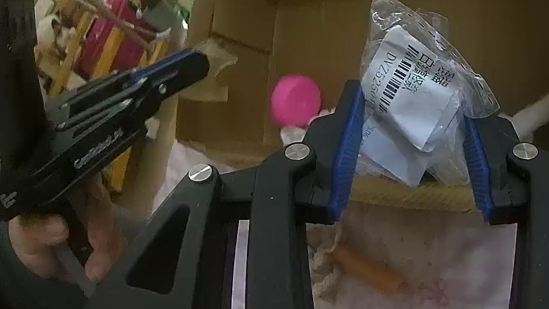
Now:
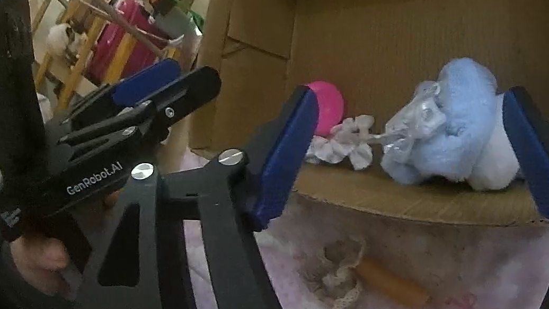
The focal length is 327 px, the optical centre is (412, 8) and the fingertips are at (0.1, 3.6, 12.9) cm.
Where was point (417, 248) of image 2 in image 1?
[391, 234]
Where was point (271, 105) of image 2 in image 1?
[252, 100]
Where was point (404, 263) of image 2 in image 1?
[378, 249]
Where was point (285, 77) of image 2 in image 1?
[268, 71]
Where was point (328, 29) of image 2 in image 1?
[308, 25]
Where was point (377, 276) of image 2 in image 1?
[352, 260]
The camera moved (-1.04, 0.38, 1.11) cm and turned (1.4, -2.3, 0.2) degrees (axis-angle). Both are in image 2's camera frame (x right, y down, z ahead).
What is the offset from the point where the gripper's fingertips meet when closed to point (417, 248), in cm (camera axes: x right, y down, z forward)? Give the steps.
In image 1: (391, 234)
Lens distortion: too large to triangulate
Depth by eye ≈ 16.8 cm
Right of the camera ≈ 0.4 cm
Down from the camera ≈ 15.4 cm
Offset = (right, down, depth) - fingertips = (0.4, 15.4, 16.8) - (0.1, 3.6, 12.9) = (0.3, 11.8, 3.9) cm
If I closed now, would that point be between the fingertips? no
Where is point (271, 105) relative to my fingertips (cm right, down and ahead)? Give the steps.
In image 1: (252, 100)
Lens distortion: too large to triangulate
Depth by eye ≈ 27.7 cm
Right of the camera ≈ -13.2 cm
Down from the camera ≈ 9.0 cm
Offset = (right, down, depth) - fingertips = (-13.2, 9.0, 27.7) - (0.1, 3.6, 12.9) = (-13.3, 5.4, 14.8) cm
If I closed now, would that point be between the fingertips? no
